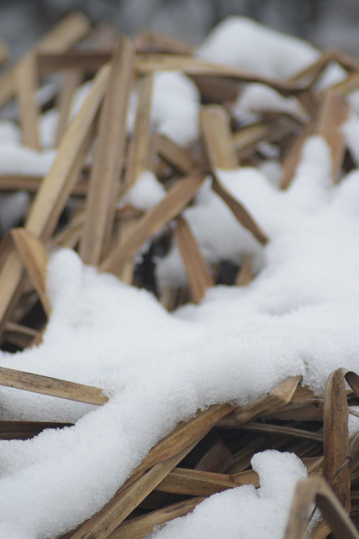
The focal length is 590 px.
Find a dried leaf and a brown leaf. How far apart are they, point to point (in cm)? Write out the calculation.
Dried leaf: at (155, 219), depth ~ 42.9 cm
Brown leaf: at (108, 155), depth ~ 44.0 cm
Difference in the image plane ~ 6.0 cm
Depth difference = 44.0 - 42.9 = 1.1 cm
Total distance = sqrt(difference in the image plane**2 + depth difference**2) = sqrt(6.0**2 + 1.1**2) = 6.1 cm
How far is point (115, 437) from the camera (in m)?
0.32
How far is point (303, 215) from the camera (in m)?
0.46
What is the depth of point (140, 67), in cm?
50.9
